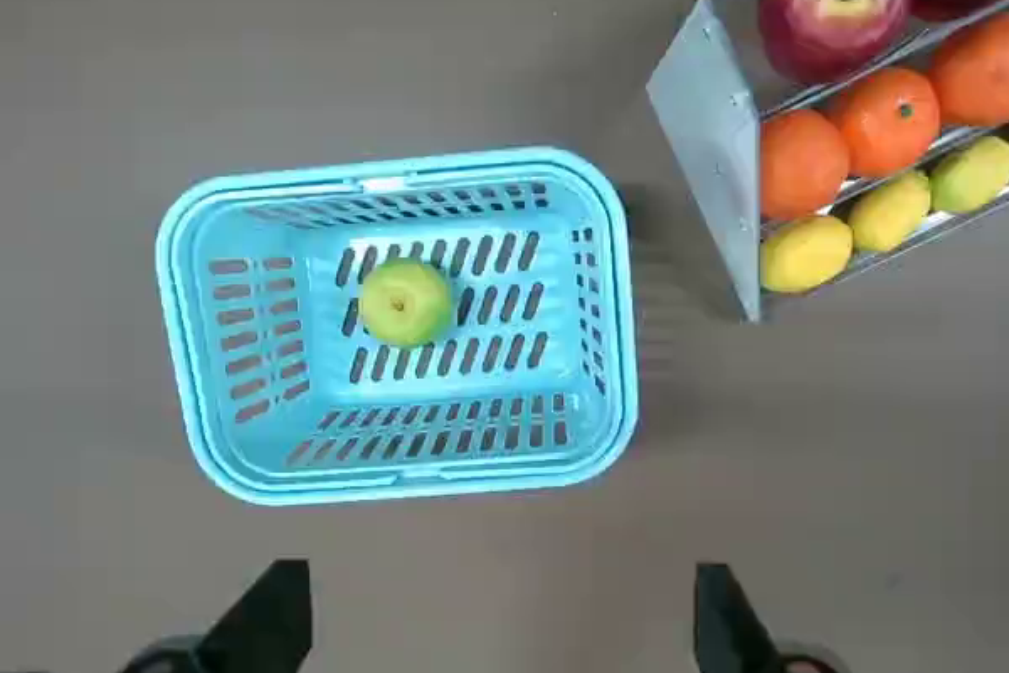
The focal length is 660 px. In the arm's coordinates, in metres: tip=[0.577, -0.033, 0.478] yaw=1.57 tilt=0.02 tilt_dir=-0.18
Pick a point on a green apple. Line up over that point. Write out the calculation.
Green apple: pixel (407, 303)
Spot straight below the gripper: (542, 341)
Error right in the image ≈ -0.113 m
Error up in the image ≈ 0.041 m
Image right, in the arm's axes = (cos(yaw), sin(yaw)) = (cos(1.57), sin(1.57)) = (0.001, 1.000)
Image up, in the arm's axes = (-sin(yaw), cos(yaw)) = (-1.000, 0.001)
Move = error right · image right + error up · image up = -0.113 · (0.001, 1.000) + 0.041 · (-1.000, 0.001) = (-0.041, -0.113) m
Target = tip + move = (0.577, -0.033) + (-0.041, -0.113) = (0.536, -0.146) m
Distance to move = √((-0.041)² + (-0.113)²) = 0.120 m
Lined up to begin with (within 0.02 m)? 0.120 ≥ 0.02, so no
